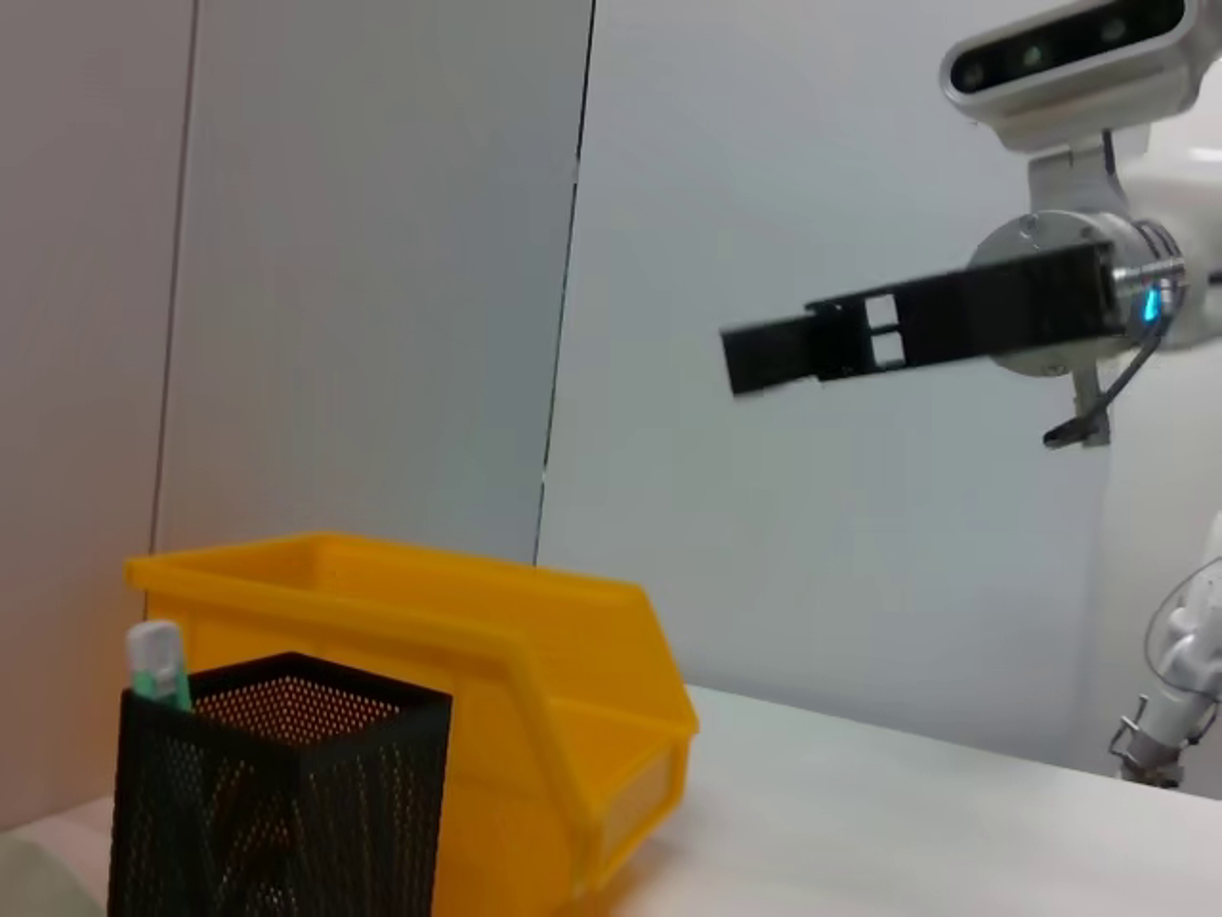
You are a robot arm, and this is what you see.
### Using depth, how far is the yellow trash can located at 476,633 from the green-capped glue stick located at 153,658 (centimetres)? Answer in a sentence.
The estimated distance from the green-capped glue stick located at 153,658 to the yellow trash can located at 476,633 is 11.8 centimetres.

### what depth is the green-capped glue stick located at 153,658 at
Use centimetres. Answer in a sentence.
From the lens, the green-capped glue stick located at 153,658 is about 34.9 centimetres away.

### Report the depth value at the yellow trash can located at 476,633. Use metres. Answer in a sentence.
The camera sees the yellow trash can located at 476,633 at a depth of 0.428 metres.

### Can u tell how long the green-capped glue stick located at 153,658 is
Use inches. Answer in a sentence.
The length of the green-capped glue stick located at 153,658 is about 1.0 inches.

